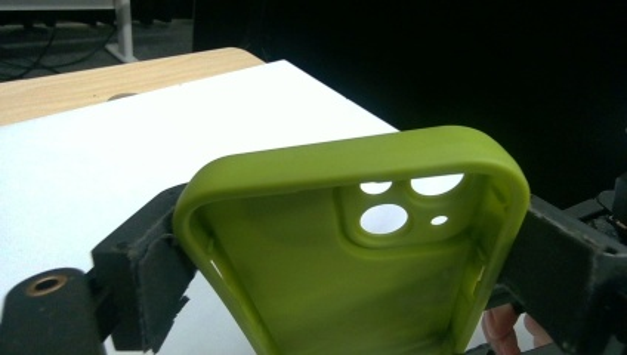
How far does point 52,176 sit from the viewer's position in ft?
0.766

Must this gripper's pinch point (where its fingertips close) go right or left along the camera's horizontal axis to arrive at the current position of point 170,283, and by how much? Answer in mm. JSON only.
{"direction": "left", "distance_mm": 44}

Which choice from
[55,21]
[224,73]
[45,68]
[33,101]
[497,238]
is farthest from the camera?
[55,21]

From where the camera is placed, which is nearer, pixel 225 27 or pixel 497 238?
pixel 497 238

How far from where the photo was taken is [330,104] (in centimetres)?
44.7

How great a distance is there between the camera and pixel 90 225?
0.705 ft

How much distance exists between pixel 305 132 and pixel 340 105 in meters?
0.101

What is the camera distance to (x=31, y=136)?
254mm

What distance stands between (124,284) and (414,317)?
85mm

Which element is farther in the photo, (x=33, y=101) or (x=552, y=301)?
(x=33, y=101)

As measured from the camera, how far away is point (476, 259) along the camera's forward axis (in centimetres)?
8.6

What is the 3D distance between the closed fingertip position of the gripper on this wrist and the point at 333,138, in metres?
0.280

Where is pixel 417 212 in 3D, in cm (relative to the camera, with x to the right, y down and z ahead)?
(2.7, 0.9, 8.3)

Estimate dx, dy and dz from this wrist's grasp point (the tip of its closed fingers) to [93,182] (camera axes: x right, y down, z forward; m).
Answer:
(-0.175, -0.002, 0.128)

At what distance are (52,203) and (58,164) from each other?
0.129ft

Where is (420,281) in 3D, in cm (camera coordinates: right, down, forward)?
(3.2, 3.1, 9.4)

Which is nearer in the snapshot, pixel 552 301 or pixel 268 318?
pixel 552 301

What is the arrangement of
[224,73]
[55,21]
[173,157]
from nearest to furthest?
[173,157]
[224,73]
[55,21]

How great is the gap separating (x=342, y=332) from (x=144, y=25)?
2297mm

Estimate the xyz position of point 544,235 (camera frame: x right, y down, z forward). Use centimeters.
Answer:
(5.1, 1.3, 7.0)

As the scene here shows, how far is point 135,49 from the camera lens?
1694mm

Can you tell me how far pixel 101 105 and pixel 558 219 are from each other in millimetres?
358

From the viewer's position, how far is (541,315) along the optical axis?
0.236ft

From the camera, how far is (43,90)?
329 mm

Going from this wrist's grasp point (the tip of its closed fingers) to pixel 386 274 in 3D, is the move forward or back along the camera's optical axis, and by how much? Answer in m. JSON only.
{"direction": "back", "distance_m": 0.020}

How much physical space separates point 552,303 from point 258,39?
1576mm

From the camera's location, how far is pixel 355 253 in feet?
0.287
